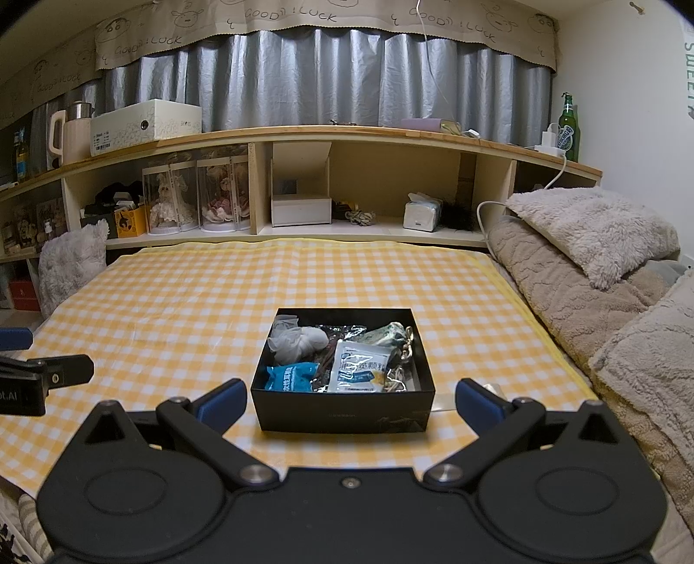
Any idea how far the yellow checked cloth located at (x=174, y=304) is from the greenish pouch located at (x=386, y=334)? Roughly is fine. 0.42 metres or so.
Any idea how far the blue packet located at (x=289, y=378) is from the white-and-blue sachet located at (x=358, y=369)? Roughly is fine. 0.08 metres or so.
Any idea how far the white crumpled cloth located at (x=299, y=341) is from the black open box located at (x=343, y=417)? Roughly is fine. 0.12 metres or so.
